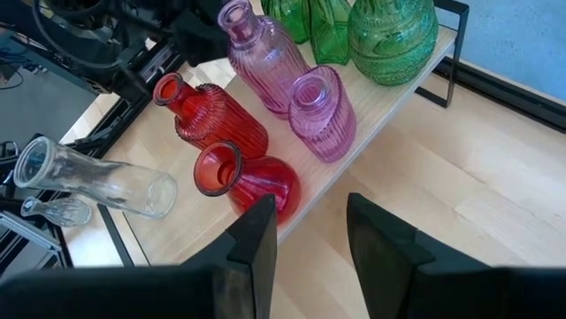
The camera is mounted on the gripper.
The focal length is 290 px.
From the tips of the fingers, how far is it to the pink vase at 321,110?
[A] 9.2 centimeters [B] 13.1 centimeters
B
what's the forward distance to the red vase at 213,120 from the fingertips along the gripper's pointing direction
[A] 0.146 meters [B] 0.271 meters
A
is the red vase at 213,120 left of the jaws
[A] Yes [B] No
A
